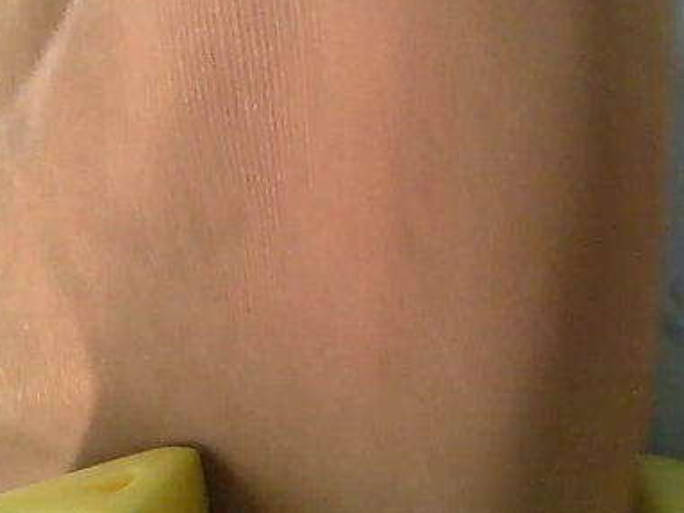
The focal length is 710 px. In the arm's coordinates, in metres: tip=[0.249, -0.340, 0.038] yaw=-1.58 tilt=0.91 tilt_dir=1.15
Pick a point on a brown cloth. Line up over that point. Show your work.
Brown cloth: pixel (295, 186)
Going straight down, the gripper lands at: (410, 484)
Gap right in the picture ~ -0.007 m
Gap up in the picture ~ 0.040 m
Picture right, in the arm's axes = (cos(yaw), sin(yaw)) = (cos(-1.58), sin(-1.58)) = (-0.009, -1.000)
Picture up, in the arm's axes = (-sin(yaw), cos(yaw)) = (1.000, -0.009)
Move = gap right * picture right + gap up * picture up = -0.007 * (-0.009, -1.000) + 0.040 * (1.000, -0.009) = (0.040, 0.007) m
New position = tip + move = (0.249, -0.340) + (0.040, 0.007) = (0.289, -0.333) m
Distance to move = sqrt(0.040**2 + 0.007**2) = 0.041 m
Lined up already (within 0.02 m)? 0.041 >= 0.02, so no
